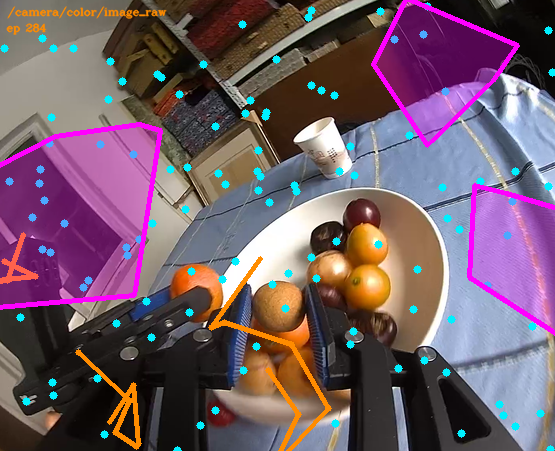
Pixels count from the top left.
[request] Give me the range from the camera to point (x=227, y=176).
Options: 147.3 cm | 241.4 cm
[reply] 147.3 cm
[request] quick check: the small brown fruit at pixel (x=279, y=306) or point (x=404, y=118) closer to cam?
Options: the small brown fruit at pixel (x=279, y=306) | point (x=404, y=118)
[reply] the small brown fruit at pixel (x=279, y=306)
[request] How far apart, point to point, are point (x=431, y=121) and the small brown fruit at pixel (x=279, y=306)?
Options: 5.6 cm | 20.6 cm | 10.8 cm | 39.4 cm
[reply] 39.4 cm
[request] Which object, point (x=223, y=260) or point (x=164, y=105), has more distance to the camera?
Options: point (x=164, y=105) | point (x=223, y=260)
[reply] point (x=164, y=105)
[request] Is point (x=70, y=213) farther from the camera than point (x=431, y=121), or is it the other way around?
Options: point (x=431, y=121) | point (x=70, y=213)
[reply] point (x=70, y=213)
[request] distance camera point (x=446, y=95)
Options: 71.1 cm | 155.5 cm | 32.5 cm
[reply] 32.5 cm
